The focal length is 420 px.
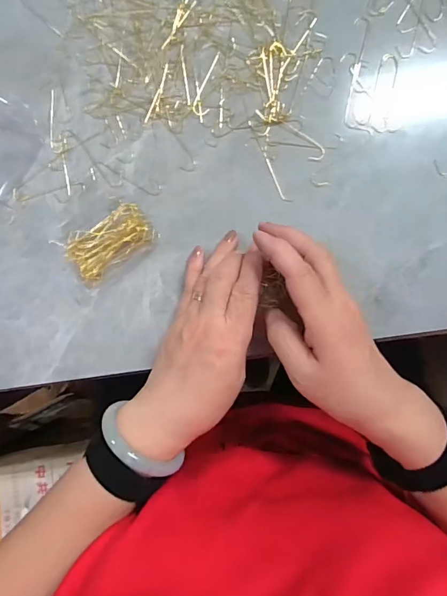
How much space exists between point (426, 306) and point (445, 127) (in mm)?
146

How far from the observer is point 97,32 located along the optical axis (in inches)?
14.26

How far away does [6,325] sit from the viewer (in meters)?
0.359

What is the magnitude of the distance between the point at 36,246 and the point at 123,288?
86mm

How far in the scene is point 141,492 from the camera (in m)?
0.301

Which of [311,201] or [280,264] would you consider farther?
[311,201]

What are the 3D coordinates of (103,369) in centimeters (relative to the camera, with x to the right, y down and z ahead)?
(-10.1, 6.0, 35.0)

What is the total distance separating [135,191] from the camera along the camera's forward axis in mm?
352

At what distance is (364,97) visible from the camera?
13.54 inches

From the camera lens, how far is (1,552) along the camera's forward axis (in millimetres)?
300

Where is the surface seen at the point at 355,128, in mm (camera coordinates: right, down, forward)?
(108, -138, 341)

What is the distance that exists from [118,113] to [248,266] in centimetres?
18.1

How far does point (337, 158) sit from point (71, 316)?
0.257m

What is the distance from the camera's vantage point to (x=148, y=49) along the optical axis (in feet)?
1.169

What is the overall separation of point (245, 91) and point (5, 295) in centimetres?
26.9

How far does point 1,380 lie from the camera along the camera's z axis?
35.6 centimetres

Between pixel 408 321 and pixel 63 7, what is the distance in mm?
398

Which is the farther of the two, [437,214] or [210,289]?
[437,214]

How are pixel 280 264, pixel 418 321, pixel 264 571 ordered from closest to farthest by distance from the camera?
pixel 264 571, pixel 280 264, pixel 418 321

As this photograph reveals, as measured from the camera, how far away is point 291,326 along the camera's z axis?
287 mm

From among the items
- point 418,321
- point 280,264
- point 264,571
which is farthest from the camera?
point 418,321

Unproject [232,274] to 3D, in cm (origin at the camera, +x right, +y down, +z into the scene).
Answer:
(0.7, -1.7, 30.3)

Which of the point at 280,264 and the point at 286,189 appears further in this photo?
the point at 286,189
